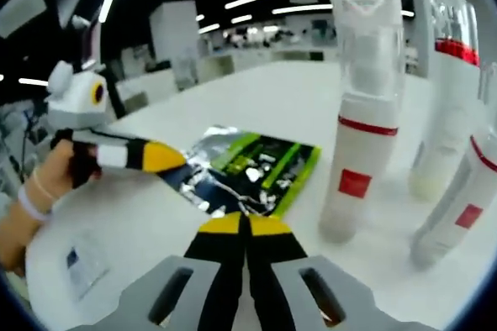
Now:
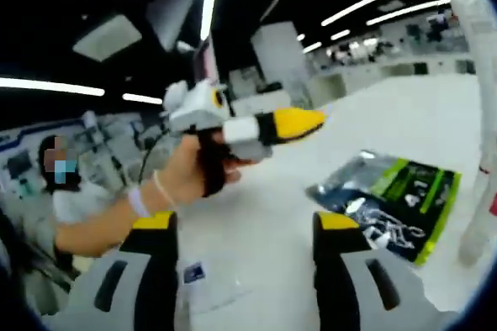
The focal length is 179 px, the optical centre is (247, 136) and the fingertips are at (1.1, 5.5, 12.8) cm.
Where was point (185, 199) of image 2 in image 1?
[61, 194]
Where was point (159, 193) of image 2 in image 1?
[40, 191]
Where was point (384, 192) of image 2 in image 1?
[225, 166]
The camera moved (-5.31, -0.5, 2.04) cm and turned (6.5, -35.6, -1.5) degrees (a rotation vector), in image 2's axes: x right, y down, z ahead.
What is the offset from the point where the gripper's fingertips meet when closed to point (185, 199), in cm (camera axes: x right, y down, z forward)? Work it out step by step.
In image 1: (61, 194)
Lens distortion: too large to triangulate
Estimated depth ~ 20.6 cm
Right of the camera ~ -7.8 cm
Down from the camera ~ 8.0 cm
From the fingertips = (right, down, depth) - fingertips = (-7.8, 8.0, 20.6) - (1.1, 5.5, 12.8) = (-8.9, 2.5, 7.8) cm
Between the fingers? no
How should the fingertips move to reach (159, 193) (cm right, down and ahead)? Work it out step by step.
In image 1: (40, 191)
Lens distortion: too large to triangulate
Estimated depth ~ 19.5 cm
Right of the camera ~ -11.0 cm
Down from the camera ~ 7.1 cm
From the fingertips = (right, down, depth) - fingertips = (-11.0, 7.1, 19.5) - (1.1, 5.5, 12.8) = (-12.1, 1.6, 6.7) cm
Between the fingers? no
